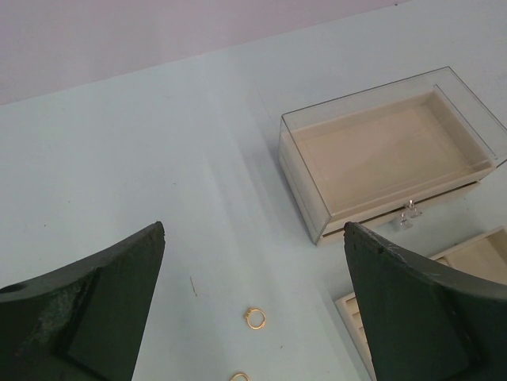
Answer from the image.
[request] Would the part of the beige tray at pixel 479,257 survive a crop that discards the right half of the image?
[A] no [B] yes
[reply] A
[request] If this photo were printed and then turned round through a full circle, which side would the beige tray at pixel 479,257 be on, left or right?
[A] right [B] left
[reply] A
